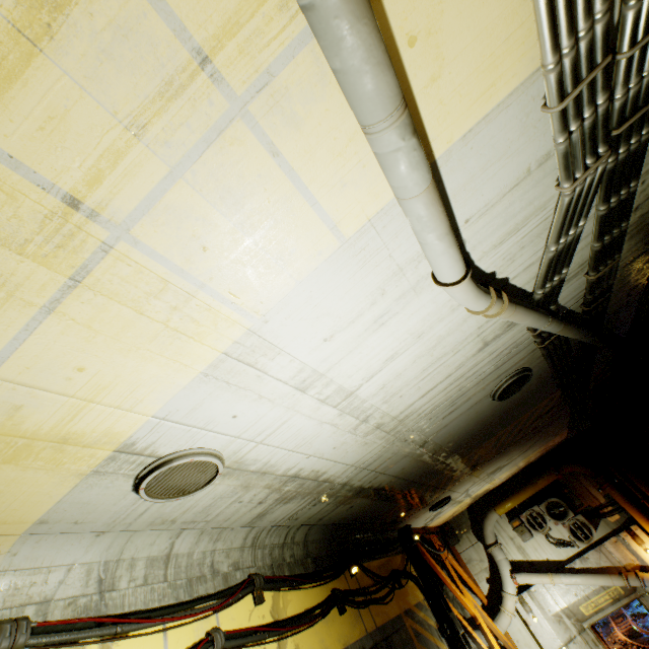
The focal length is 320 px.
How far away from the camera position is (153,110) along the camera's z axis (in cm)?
143

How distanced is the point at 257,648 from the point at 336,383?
387 centimetres

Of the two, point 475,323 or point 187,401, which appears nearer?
point 187,401

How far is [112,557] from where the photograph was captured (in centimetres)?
358

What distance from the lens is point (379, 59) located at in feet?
4.66

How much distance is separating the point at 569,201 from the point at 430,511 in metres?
11.2

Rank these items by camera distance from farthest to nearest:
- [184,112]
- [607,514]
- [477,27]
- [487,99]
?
[607,514] → [487,99] → [477,27] → [184,112]

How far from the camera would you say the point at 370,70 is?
56.3 inches

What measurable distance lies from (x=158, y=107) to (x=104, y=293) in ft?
3.36

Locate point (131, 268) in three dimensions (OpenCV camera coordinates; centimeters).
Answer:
(-108, -32, 182)

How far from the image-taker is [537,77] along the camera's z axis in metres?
2.11

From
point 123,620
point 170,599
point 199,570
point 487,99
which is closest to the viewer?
point 487,99

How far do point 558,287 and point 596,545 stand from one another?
13.6 meters

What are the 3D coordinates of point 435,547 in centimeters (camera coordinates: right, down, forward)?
(416, 834, 1216)

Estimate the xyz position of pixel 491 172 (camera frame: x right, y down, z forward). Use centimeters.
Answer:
(127, -115, 247)

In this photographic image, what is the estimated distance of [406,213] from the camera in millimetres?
2160

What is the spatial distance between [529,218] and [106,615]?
5.67m

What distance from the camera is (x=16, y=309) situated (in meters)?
1.71

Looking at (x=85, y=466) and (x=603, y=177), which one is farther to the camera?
(x=603, y=177)

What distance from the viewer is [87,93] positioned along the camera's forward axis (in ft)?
4.30

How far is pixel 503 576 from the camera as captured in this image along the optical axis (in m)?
12.2

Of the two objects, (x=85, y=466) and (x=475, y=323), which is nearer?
(x=85, y=466)

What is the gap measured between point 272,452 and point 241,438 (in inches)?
24.4
